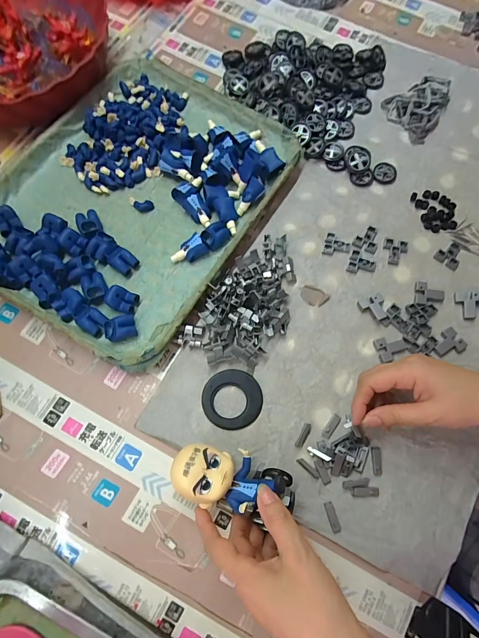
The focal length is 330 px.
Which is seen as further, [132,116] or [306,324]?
[132,116]

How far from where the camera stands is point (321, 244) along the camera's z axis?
38.3cm

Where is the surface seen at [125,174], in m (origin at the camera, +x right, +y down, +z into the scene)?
(-0.128, -0.157, 0.409)

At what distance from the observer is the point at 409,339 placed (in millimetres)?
332

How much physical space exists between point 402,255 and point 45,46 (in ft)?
1.591

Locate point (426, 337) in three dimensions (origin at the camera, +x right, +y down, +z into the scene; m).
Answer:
(0.198, 0.023, 0.332)

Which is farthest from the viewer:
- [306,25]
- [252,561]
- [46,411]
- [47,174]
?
[306,25]

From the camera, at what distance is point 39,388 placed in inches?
12.89

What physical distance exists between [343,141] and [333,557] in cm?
46.4

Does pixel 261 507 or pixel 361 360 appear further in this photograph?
pixel 361 360

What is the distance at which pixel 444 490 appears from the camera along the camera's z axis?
0.275 meters

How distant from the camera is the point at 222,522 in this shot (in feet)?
0.906

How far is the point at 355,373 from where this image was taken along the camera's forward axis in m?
0.322

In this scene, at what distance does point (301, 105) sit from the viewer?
0.434 m

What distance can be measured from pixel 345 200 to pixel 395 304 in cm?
14.2

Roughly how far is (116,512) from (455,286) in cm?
41.7

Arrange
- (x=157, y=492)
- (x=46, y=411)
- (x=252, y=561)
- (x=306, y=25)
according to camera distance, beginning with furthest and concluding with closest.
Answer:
(x=306, y=25)
(x=46, y=411)
(x=157, y=492)
(x=252, y=561)

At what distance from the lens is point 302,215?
15.72 inches

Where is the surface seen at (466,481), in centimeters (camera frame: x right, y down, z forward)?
(21.8, 15.6, 27.9)

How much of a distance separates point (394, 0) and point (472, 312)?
47.7cm

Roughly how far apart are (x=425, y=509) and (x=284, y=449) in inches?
5.57

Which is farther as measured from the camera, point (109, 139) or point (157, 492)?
point (109, 139)

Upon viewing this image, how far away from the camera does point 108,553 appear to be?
266 mm
